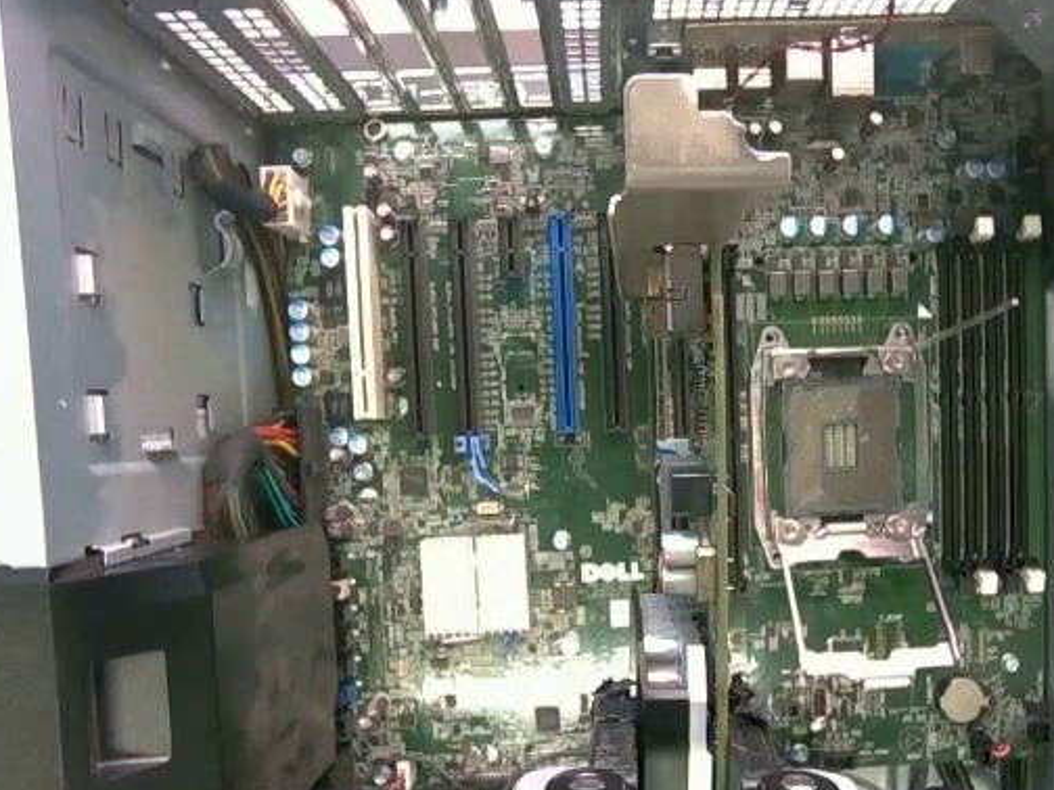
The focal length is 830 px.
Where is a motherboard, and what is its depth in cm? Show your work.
Pixel: (502, 398)
Edges: (331, 449), (1043, 410)
Apparent size = √((1043 − 331)² + (449 − 410)²) = 713 px
Actual size ≈ 30.4 cm
Distance from the camera = focal length × actual size ÷ apparent size = 830 × 30.4 ÷ 713 = 35.4 cm
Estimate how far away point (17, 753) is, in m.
0.20
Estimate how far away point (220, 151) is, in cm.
28.3
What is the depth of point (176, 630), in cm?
22.6
